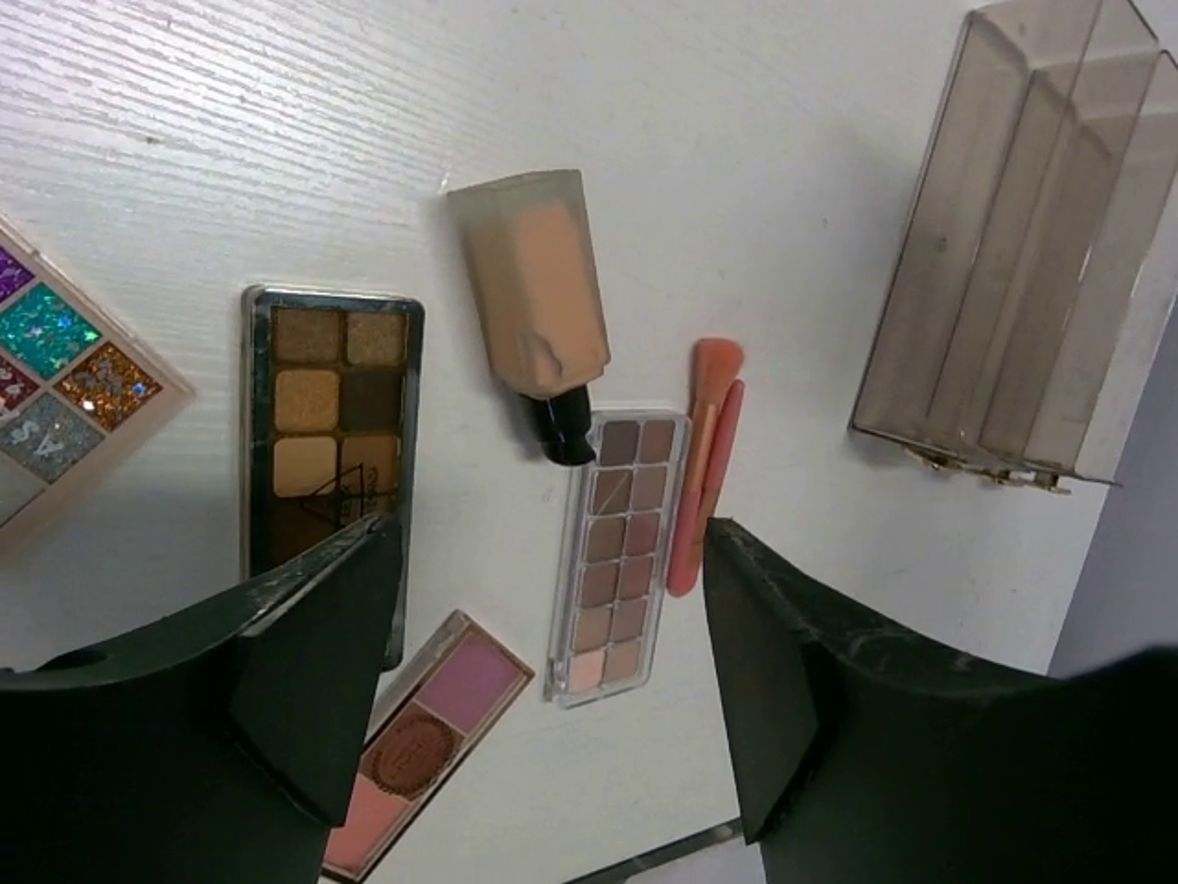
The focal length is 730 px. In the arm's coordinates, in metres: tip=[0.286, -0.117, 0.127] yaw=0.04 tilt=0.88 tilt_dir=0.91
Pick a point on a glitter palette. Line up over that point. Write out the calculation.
Glitter palette: at (87, 391)
Where the gripper would land: (358, 435)
Gap right in the image ≈ -0.070 m
Gap up in the image ≈ 0.022 m
Image right, in the arm's axes = (cos(yaw), sin(yaw)) = (cos(0.04), sin(0.04)) = (0.999, 0.040)
Image up, in the arm's axes = (-sin(yaw), cos(yaw)) = (-0.040, 0.999)
Move = gap right × image right + gap up × image up = -0.070 × (0.999, 0.040) + 0.022 × (-0.040, 0.999) = (-0.071, 0.019) m
Target = tip + move = (0.286, -0.117) + (-0.071, 0.019) = (0.215, -0.098) m
Distance to move = √((-0.071)² + 0.019²) = 0.073 m
Already lined up (within 0.02 m)? 0.073 ≥ 0.02, so no
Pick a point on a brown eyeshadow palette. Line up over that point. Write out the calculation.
Brown eyeshadow palette: at (334, 358)
Where the gripper would land: (358, 435)
Gap right in the image ≈ -0.006 m
Gap up in the image ≈ 0.025 m
Image right, in the arm's axes = (cos(yaw), sin(yaw)) = (cos(0.04), sin(0.04)) = (0.999, 0.040)
Image up, in the arm's axes = (-sin(yaw), cos(yaw)) = (-0.040, 0.999)
Move = gap right × image right + gap up × image up = -0.006 × (0.999, 0.040) + 0.025 × (-0.040, 0.999) = (-0.007, 0.025) m
Target = tip + move = (0.286, -0.117) + (-0.007, 0.025) = (0.279, -0.092) m
Distance to move = √((-0.007)² + 0.025²) = 0.026 m
Already lined up (within 0.02 m)? 0.026 ≥ 0.02, so no
